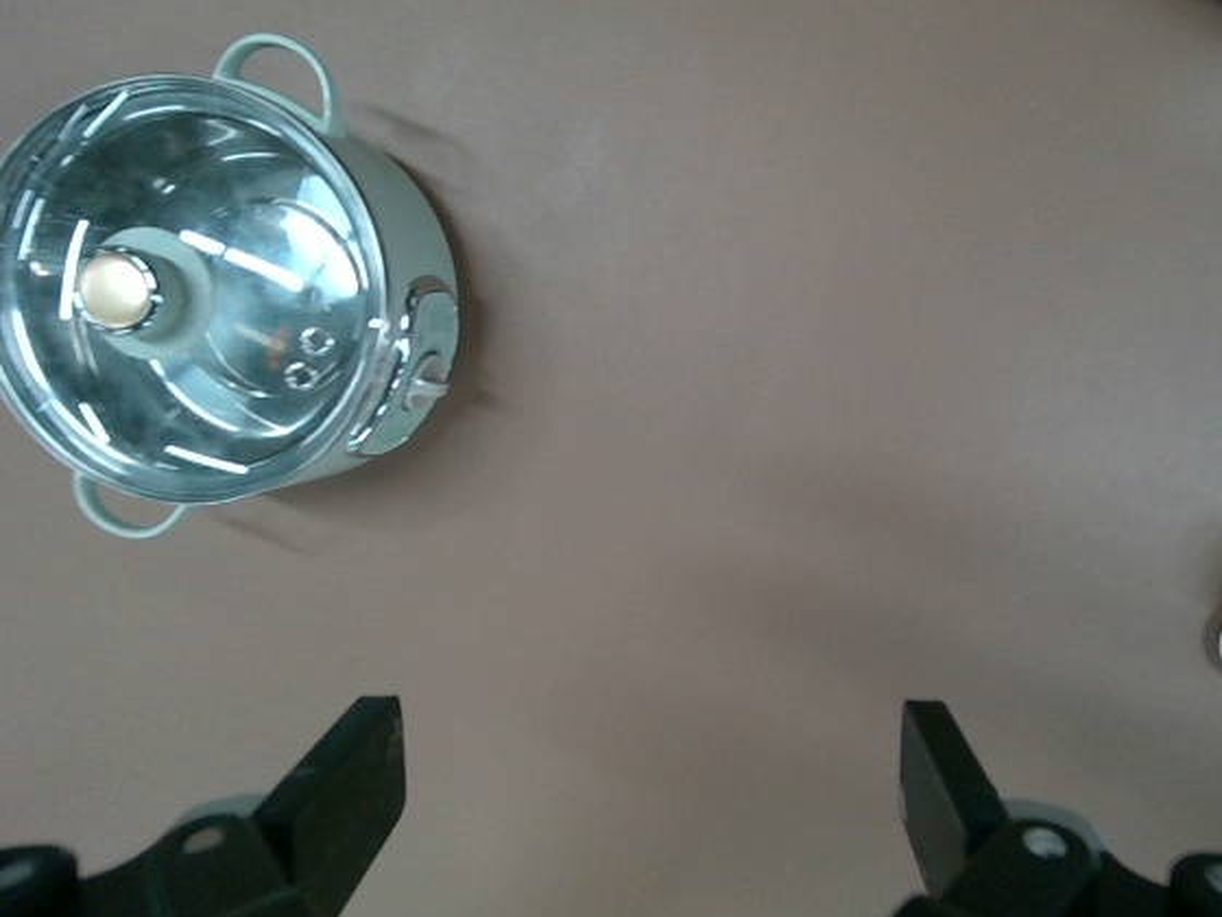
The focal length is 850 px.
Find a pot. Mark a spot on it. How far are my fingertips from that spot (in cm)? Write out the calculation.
Where the fingertips would meet: at (652, 746), depth ≈ 16.4 cm
Pot: at (153, 383), depth ≈ 53.9 cm
Ahead = object depth - fingertip depth = 53.9 - 16.4 = 37.5 cm
Right of the fingertips ≈ -34.4 cm
Down from the fingertips ≈ -9.0 cm
Distance = √(ahead² + right² + down²) = √(37.5² + (-34.4)² + (-9.0)²) = 51.7 cm
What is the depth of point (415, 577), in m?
0.633
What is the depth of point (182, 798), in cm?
65.6
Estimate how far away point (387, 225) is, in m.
0.492
